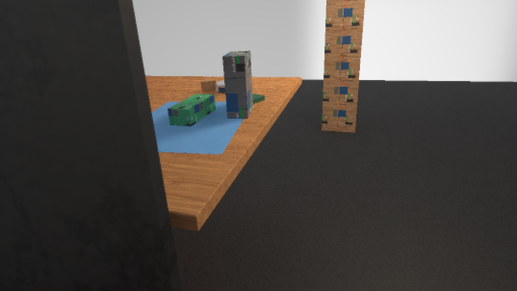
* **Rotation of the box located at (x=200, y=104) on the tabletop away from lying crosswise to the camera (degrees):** 72
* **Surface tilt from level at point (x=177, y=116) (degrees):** 90
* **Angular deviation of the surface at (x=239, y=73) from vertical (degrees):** 0
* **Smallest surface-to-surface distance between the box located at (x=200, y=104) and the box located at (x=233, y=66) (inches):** 2.3
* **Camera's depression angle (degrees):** 24
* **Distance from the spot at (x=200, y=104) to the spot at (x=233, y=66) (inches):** 5.8
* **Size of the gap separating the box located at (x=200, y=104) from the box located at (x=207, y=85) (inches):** 8.4
